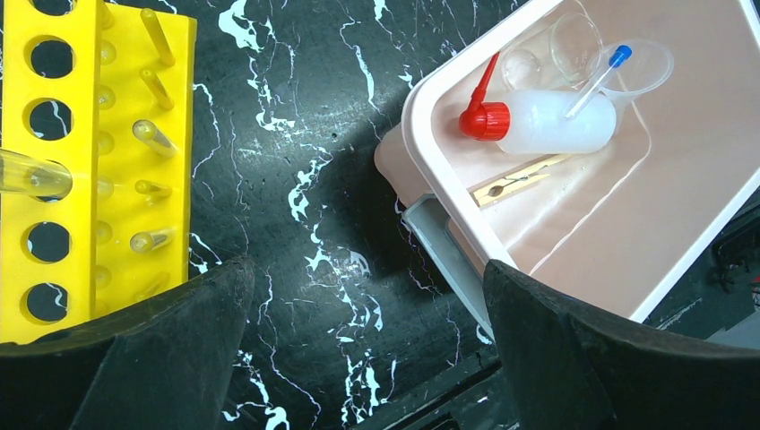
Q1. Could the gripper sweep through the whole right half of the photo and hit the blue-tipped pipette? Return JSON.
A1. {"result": "yes"}

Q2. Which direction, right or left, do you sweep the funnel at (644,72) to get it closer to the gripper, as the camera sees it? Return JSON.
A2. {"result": "left"}

